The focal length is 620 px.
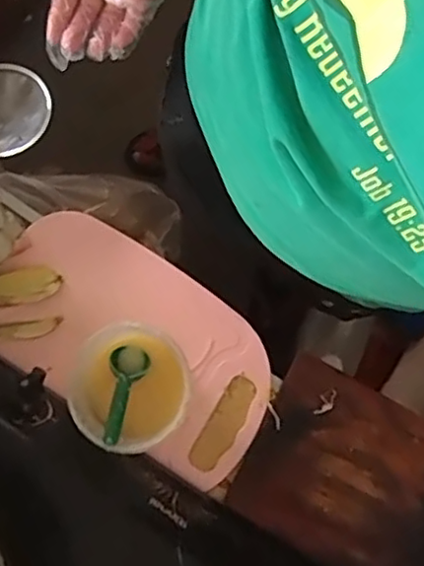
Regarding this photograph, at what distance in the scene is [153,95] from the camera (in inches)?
56.66

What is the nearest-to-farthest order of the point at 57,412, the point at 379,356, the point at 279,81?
the point at 279,81 < the point at 57,412 < the point at 379,356

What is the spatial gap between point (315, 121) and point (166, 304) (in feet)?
1.290

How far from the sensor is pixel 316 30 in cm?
32.6

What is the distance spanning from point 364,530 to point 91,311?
0.355 meters

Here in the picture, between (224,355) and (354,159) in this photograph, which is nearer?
(354,159)

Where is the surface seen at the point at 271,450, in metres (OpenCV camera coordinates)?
(0.060, 0.168, 0.683)

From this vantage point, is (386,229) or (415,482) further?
(415,482)

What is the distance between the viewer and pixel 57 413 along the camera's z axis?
641mm

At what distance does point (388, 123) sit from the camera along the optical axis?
0.929 ft

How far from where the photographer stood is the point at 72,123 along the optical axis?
1.339 metres

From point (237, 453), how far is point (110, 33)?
1.468ft

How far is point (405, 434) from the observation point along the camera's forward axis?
690mm

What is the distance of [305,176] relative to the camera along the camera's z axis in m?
0.355

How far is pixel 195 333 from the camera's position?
0.706 metres

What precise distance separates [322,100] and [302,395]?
0.418 m

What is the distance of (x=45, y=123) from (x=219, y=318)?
0.292m

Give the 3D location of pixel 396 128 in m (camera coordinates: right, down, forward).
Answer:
(0.084, -0.071, 0.281)

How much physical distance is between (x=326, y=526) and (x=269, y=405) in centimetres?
12.3

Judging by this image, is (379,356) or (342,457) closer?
(342,457)

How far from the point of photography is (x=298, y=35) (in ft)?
1.085

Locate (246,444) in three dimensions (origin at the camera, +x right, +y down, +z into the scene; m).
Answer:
(0.035, 0.166, 0.698)

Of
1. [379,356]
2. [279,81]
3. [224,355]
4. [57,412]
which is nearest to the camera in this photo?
[279,81]
